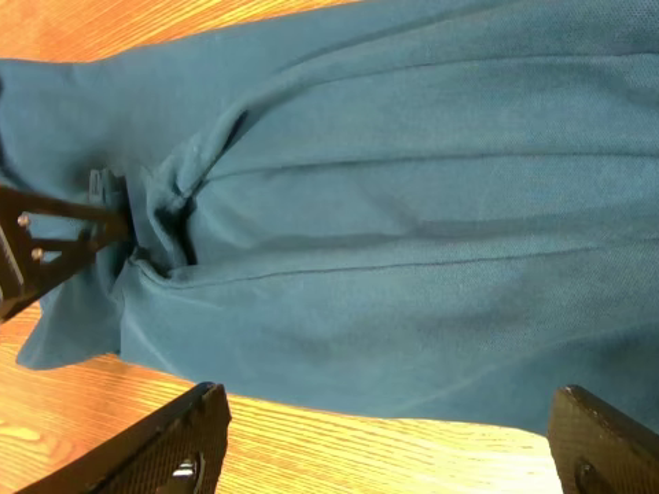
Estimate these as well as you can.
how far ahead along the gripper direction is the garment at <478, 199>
0.154m
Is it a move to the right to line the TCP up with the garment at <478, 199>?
yes
